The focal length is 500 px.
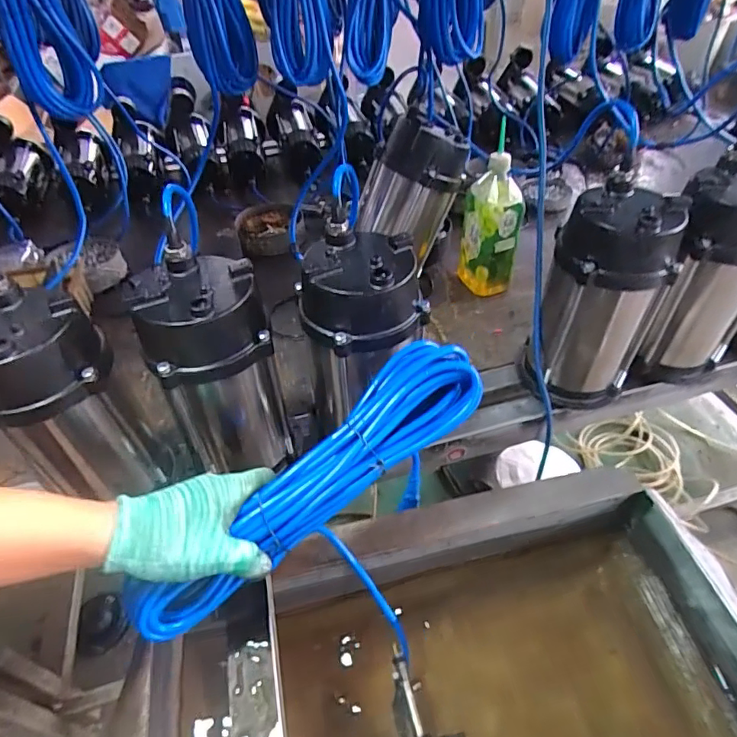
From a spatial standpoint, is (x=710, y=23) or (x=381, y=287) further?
(x=710, y=23)

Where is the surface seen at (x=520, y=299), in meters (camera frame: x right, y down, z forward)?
(0.249, -0.113, 0.826)

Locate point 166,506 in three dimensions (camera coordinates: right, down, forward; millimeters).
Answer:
(-159, 108, 396)

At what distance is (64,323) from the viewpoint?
17.30 inches

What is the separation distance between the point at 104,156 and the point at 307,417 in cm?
98.4

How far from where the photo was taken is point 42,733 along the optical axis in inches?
35.61

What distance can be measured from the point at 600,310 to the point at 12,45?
74.0 centimetres

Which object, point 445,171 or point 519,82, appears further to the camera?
point 519,82

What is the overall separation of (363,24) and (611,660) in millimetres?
863

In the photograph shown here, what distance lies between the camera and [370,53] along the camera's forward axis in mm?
732

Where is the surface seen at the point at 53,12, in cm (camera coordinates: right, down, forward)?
(-34.0, -38.3, 54.3)

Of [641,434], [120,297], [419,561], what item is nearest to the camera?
[419,561]

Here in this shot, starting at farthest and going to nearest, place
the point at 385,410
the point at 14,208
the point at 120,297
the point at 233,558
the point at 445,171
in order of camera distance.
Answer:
1. the point at 14,208
2. the point at 120,297
3. the point at 445,171
4. the point at 385,410
5. the point at 233,558

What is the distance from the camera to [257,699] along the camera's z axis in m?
0.449

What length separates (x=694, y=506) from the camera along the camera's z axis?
3.880 ft

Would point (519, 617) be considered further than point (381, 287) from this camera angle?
Yes

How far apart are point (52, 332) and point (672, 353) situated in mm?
707

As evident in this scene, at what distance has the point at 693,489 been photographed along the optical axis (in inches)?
52.32

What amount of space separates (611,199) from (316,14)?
0.419 meters

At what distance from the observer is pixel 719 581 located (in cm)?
50.9

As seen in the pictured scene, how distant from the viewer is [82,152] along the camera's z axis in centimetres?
121.2

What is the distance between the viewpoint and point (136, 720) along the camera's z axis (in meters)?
0.436

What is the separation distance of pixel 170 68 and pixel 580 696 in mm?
1858
